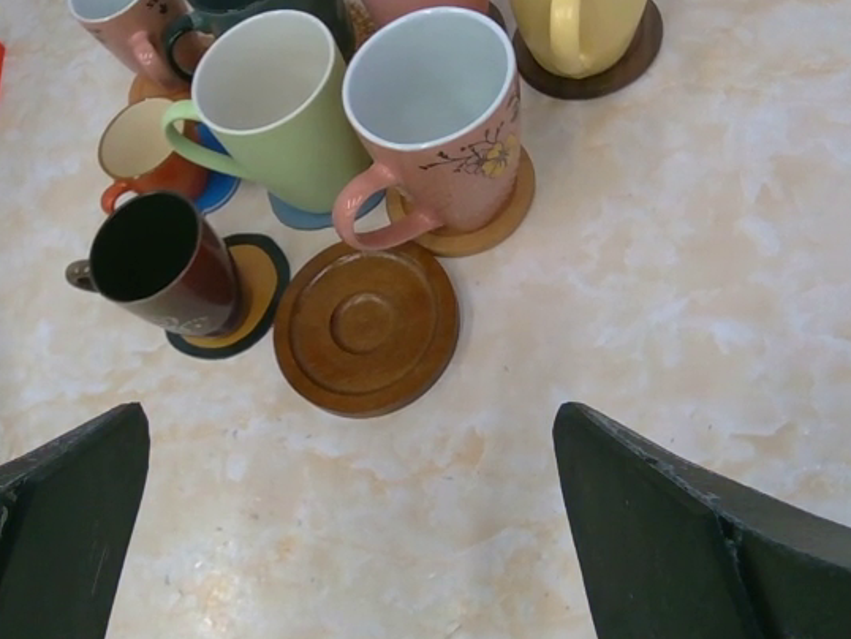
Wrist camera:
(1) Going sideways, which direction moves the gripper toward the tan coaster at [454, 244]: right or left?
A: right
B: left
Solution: A
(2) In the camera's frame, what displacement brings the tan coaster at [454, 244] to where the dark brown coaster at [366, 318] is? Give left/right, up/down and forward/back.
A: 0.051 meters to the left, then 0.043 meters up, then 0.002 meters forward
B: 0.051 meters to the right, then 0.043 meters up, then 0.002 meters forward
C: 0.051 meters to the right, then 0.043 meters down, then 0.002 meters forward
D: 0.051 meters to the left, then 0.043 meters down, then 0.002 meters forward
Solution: D
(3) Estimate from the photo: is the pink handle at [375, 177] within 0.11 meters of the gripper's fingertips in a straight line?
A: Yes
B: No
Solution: B
